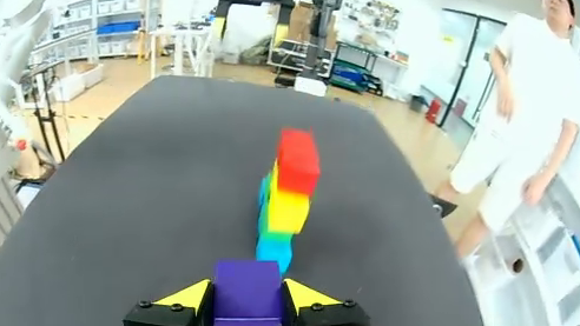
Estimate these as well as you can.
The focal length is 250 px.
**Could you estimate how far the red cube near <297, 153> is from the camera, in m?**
In camera coordinates, the red cube near <297, 153> has a depth of 0.214m.

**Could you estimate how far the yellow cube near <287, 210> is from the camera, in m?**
In camera coordinates, the yellow cube near <287, 210> has a depth of 0.212m.

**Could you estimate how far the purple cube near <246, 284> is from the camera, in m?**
In camera coordinates, the purple cube near <246, 284> has a depth of 0.109m.

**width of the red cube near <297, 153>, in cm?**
In reality, the red cube near <297, 153> is 3.5cm wide.

